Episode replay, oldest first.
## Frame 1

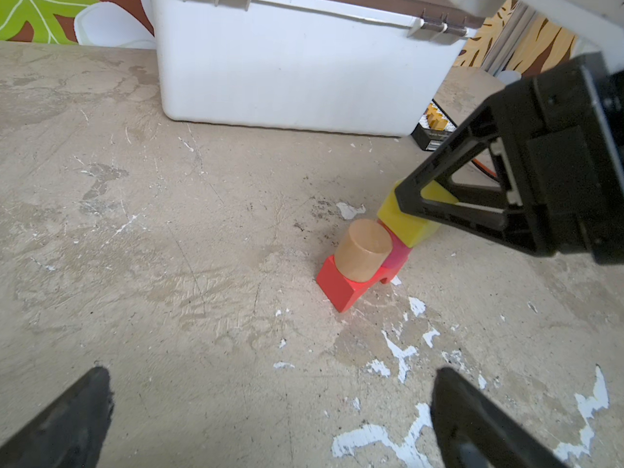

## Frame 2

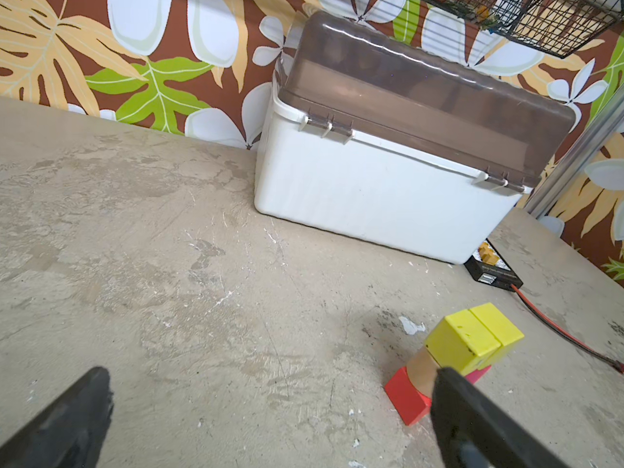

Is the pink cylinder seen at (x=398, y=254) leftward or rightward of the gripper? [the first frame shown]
Right.
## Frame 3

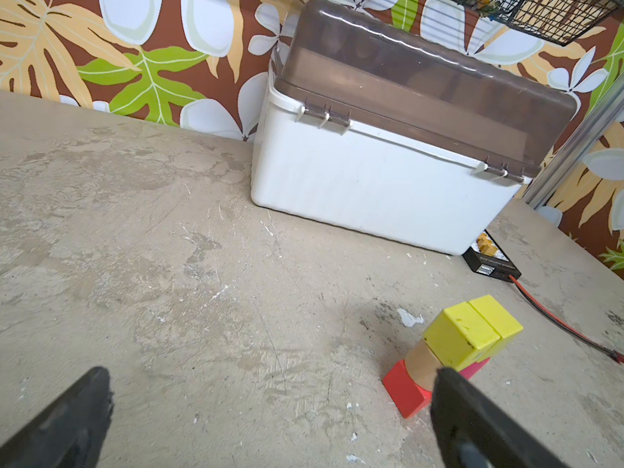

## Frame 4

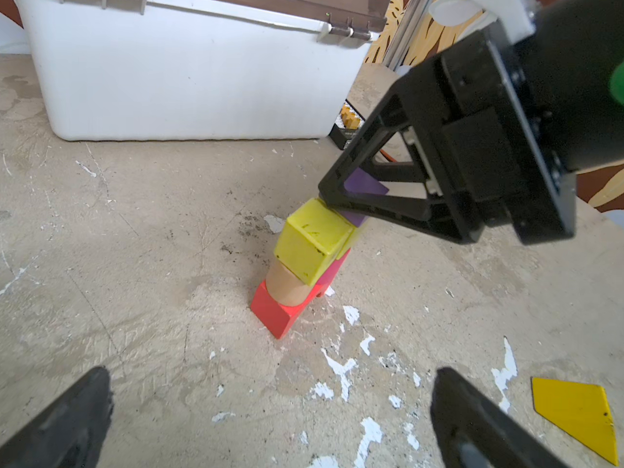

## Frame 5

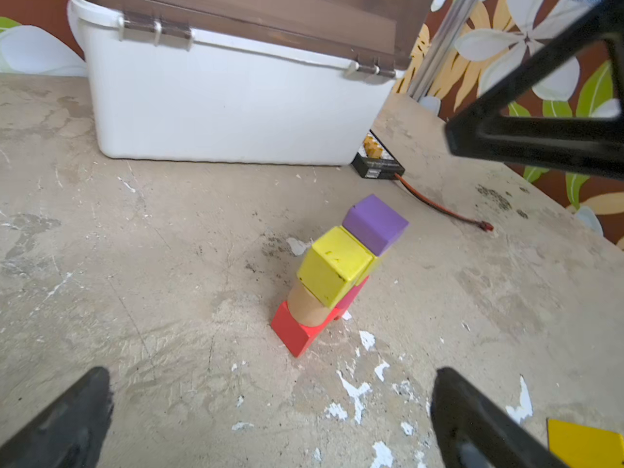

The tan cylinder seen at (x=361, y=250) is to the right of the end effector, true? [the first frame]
Yes.
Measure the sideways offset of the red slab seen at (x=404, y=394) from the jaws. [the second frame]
Right by 4 inches.
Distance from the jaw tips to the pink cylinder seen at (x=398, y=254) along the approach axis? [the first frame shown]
About 5 inches.
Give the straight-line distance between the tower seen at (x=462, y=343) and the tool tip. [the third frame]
About 7 inches.
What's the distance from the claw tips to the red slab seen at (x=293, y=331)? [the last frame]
About 6 inches.
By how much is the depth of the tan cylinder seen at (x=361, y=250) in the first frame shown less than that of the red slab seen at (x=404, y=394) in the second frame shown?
2 inches.
